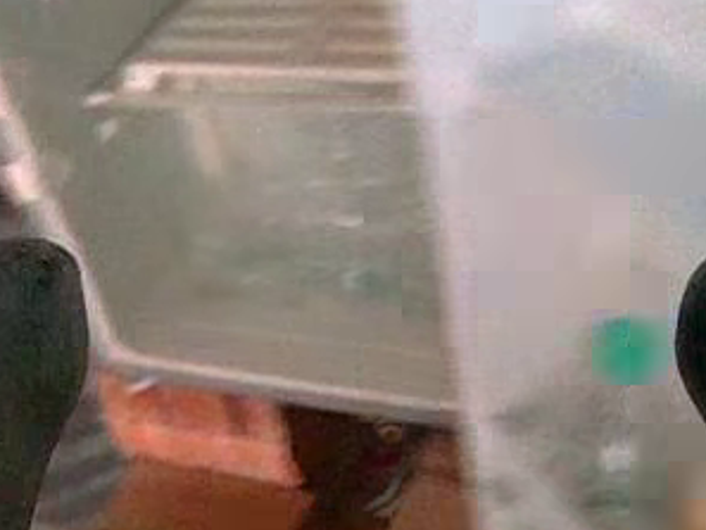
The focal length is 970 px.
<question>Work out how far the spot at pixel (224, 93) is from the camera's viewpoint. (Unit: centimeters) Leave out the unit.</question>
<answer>73.8</answer>
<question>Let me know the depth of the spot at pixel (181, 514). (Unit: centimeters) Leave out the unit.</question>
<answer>97.4</answer>
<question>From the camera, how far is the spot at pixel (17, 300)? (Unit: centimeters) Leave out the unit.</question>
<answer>8.4</answer>
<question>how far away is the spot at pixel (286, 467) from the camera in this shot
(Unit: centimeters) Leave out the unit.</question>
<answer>94.6</answer>
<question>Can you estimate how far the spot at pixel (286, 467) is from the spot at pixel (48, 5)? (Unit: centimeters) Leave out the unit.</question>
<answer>48.4</answer>
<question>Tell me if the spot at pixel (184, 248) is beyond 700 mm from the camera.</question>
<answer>Yes</answer>
